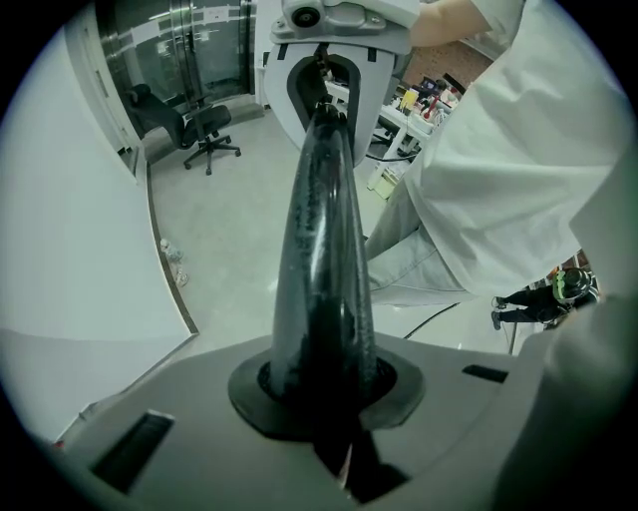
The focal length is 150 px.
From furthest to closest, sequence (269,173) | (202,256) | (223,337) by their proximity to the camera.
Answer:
1. (269,173)
2. (202,256)
3. (223,337)

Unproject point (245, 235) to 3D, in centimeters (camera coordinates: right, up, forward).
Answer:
(-56.6, 13.2, 106.3)

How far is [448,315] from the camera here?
44.90 inches

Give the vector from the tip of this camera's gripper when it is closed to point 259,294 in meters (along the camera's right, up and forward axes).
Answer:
(-0.408, -0.224, 0.815)

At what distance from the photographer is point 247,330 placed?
0.821 metres

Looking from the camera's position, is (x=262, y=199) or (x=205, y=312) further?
(x=262, y=199)

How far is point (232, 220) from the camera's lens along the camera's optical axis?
1084 mm

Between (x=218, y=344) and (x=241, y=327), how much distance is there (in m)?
0.191

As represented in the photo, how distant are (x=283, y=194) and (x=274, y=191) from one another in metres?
0.088

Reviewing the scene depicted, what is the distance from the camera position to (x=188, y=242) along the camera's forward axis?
936 millimetres

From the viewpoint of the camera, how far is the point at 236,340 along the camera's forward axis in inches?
30.79

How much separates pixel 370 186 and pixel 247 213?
1.249m

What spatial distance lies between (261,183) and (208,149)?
76.5cm

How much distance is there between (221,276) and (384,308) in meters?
1.188

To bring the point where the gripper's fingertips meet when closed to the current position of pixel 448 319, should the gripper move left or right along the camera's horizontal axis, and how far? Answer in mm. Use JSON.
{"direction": "right", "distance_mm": 1211}

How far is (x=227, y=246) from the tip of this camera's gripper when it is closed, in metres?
1.131

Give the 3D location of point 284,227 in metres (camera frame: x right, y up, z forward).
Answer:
(-0.286, 0.200, 1.156)

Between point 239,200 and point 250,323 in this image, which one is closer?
point 250,323

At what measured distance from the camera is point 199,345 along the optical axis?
0.708m

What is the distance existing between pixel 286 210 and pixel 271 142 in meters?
1.084

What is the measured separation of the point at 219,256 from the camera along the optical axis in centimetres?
95.8

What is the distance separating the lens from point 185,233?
0.953 meters

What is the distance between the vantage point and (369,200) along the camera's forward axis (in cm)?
146.9

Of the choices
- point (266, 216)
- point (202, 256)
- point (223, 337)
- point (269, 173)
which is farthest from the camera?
point (269, 173)

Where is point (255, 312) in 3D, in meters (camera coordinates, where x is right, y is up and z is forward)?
(-0.413, -0.383, 0.875)

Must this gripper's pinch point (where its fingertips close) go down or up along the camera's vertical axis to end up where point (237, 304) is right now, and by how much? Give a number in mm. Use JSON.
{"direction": "down", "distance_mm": 283}

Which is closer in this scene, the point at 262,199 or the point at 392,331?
the point at 392,331
